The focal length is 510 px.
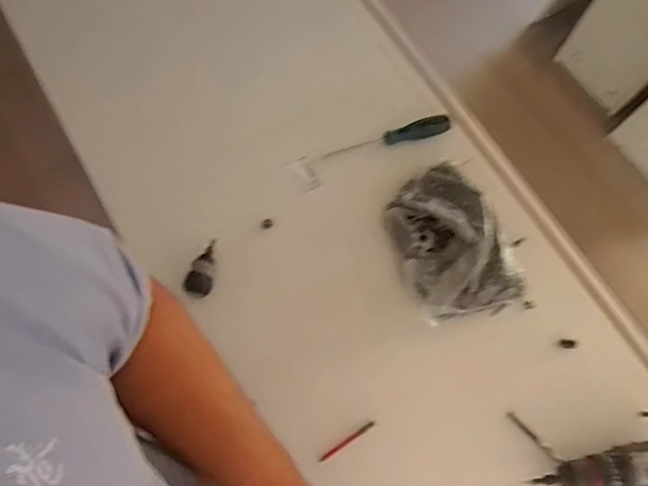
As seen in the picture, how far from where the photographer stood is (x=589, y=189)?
2.22 meters

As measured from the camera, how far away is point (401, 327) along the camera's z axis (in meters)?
0.72

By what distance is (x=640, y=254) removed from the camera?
2.19m

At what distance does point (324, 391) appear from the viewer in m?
0.70

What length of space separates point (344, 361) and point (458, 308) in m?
0.18

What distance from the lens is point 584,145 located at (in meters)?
2.13

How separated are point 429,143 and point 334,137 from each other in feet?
0.60

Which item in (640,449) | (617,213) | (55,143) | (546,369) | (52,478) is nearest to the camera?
(52,478)

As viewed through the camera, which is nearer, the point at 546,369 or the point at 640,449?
the point at 640,449

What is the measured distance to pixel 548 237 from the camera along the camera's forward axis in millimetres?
822

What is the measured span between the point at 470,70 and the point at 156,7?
1389 mm

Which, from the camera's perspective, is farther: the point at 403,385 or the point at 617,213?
the point at 617,213

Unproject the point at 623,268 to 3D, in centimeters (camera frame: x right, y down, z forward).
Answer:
(130.8, 11.1, 222.6)

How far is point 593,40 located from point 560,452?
1.54 m

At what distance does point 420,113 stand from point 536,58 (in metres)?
1.33

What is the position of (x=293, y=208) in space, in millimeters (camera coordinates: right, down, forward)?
(-47, -53, 793)

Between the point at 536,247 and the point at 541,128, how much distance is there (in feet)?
5.12

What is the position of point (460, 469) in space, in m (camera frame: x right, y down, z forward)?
(0.181, 0.300, 0.676)

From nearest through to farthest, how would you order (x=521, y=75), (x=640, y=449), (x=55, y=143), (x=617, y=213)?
(x=640, y=449)
(x=55, y=143)
(x=521, y=75)
(x=617, y=213)

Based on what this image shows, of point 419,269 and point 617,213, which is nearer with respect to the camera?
point 419,269

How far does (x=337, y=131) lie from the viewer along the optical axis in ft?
3.04

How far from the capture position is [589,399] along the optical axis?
0.71 metres

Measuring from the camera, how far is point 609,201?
2192 millimetres
